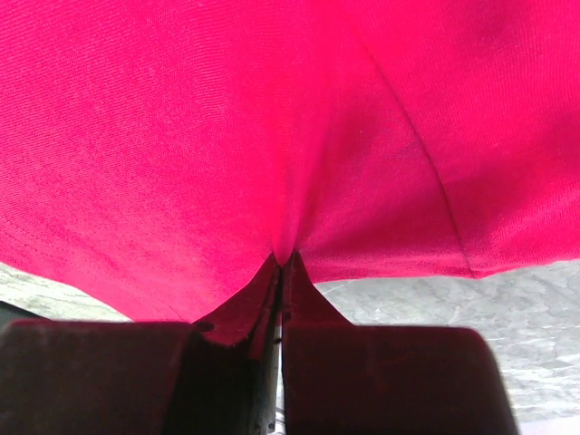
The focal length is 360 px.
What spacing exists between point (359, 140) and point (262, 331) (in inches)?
2.56

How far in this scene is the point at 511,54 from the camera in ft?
0.30

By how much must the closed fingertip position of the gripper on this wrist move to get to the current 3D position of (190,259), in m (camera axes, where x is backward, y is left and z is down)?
(-0.002, 0.040, 0.000)

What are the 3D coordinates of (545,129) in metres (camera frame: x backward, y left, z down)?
(-0.107, -0.075, -0.026)

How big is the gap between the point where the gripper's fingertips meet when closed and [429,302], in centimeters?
7.9

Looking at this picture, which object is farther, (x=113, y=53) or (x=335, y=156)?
(x=335, y=156)

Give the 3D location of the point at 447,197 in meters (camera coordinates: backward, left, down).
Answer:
(-0.127, -0.054, -0.007)

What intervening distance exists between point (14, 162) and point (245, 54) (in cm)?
8.6

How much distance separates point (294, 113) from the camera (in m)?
0.10

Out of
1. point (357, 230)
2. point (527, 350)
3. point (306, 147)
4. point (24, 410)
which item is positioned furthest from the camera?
point (527, 350)

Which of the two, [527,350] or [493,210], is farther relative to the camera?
[527,350]

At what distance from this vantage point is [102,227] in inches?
5.37

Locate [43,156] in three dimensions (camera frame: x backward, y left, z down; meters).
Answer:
(-0.113, 0.081, -0.019)

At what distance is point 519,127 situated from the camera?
0.351 feet

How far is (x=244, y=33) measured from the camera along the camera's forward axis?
8.7 centimetres

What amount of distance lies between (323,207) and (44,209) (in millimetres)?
102

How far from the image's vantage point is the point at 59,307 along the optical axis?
7.22 inches

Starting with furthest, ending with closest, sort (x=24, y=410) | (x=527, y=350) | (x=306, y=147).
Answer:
(x=527, y=350) > (x=306, y=147) > (x=24, y=410)

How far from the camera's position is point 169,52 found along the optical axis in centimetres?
9.0

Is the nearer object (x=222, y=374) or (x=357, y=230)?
(x=222, y=374)

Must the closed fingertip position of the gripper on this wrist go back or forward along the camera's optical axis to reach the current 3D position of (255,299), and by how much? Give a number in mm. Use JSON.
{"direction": "back", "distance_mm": 56}

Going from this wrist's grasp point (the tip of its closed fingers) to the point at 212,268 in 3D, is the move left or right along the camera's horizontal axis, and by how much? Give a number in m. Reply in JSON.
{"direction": "left", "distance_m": 0.032}

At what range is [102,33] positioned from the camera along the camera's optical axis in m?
0.09

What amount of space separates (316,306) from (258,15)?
0.07 meters

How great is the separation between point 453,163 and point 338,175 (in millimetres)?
38

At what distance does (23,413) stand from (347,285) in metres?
0.14

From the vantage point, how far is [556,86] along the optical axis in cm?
9.7
